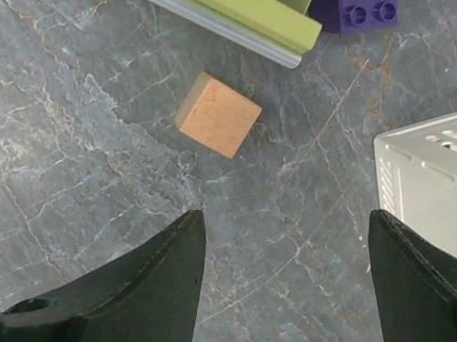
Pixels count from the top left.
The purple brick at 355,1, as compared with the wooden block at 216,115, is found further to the right in the image.
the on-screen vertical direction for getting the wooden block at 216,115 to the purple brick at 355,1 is up
